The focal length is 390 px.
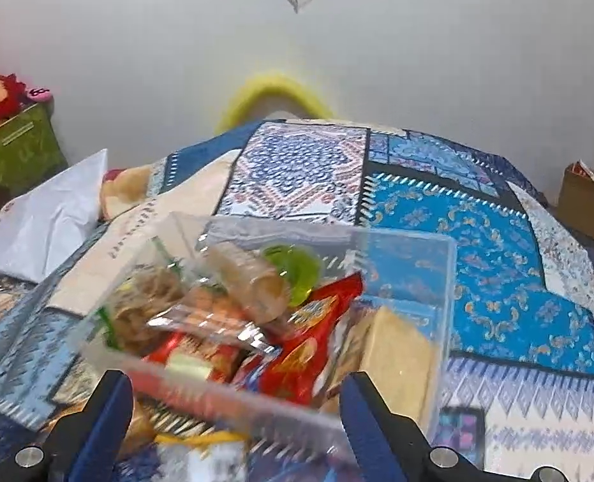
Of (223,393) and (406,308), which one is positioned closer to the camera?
(223,393)

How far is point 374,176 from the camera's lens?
0.478 meters

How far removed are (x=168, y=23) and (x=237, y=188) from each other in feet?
3.431

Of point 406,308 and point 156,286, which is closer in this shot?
point 156,286

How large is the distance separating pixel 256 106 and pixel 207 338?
3.848 ft

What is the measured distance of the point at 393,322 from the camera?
0.805 ft

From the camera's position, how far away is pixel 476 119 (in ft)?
3.951

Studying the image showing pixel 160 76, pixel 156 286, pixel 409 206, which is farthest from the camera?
pixel 160 76

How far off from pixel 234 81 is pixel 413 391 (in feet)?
4.184

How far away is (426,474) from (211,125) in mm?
1454

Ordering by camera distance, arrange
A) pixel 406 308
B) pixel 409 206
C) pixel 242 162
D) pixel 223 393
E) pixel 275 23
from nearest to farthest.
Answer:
1. pixel 223 393
2. pixel 406 308
3. pixel 409 206
4. pixel 242 162
5. pixel 275 23

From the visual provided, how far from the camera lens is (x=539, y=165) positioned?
1234 millimetres

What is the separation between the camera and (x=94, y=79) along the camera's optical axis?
133.3 cm

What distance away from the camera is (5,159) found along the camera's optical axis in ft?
3.884

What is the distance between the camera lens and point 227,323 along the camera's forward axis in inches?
10.44

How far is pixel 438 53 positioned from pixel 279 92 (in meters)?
0.548

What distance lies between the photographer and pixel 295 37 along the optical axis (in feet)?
3.825

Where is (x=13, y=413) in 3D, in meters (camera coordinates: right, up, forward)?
(-0.259, -0.157, 0.270)

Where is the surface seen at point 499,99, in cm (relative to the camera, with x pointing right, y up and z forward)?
(69.0, 48.2, 114.3)

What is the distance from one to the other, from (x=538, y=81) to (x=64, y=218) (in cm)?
145.3

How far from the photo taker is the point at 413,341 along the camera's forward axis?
248 millimetres

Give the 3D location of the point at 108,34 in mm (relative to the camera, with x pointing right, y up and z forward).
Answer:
(-663, 801, 1213)

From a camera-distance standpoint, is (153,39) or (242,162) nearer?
(242,162)
